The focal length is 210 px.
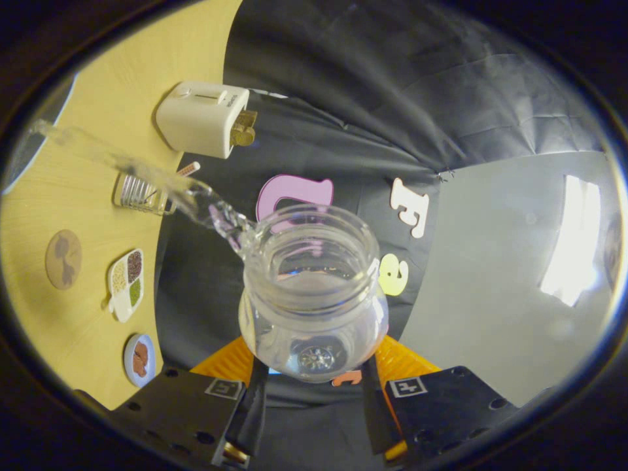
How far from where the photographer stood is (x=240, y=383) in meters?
0.065

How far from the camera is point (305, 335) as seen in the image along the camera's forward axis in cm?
8.7

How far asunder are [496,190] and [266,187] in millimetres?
1582

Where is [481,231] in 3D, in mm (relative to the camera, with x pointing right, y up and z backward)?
(1166, 44, -1161)

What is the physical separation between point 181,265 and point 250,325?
2.362 ft

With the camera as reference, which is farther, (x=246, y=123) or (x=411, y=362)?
(x=246, y=123)

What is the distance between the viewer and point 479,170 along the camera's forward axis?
1205 mm

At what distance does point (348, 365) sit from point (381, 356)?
0.020 meters

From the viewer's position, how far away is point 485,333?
1002mm

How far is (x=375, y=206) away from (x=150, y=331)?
43.29 inches

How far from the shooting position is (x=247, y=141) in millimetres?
454

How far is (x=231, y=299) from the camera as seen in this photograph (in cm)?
72.6

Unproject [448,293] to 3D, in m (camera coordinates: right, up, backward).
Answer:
(0.902, -0.437, -1.187)

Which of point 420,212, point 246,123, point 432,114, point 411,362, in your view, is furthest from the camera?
point 420,212

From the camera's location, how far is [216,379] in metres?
0.064

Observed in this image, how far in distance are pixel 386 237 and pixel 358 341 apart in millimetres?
1025

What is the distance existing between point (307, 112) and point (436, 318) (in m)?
1.604

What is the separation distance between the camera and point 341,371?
3.42 inches

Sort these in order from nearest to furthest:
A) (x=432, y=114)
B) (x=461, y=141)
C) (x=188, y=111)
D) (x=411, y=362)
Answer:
(x=411, y=362), (x=188, y=111), (x=432, y=114), (x=461, y=141)

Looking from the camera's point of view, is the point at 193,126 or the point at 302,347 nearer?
the point at 302,347

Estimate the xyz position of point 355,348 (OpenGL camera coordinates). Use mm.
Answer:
(20, -63, -89)

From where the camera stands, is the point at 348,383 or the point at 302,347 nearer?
the point at 302,347

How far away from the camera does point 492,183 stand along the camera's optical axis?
1.147 metres
